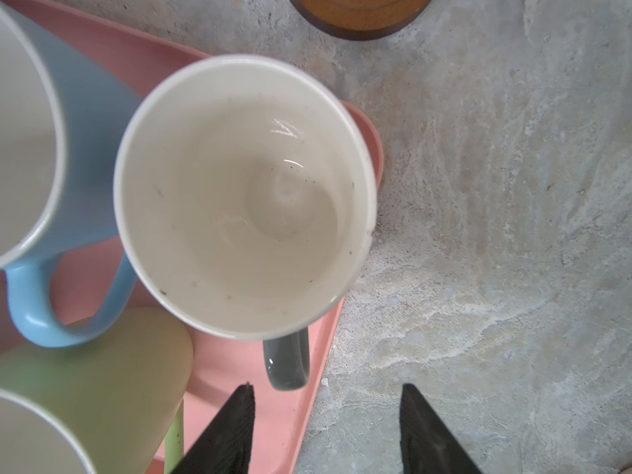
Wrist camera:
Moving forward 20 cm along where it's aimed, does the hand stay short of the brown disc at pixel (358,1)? no
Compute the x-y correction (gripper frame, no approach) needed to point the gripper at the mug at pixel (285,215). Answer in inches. left 0.7 and up 0.8
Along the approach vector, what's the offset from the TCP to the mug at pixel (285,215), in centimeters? 9.7
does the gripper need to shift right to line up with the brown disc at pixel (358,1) yes
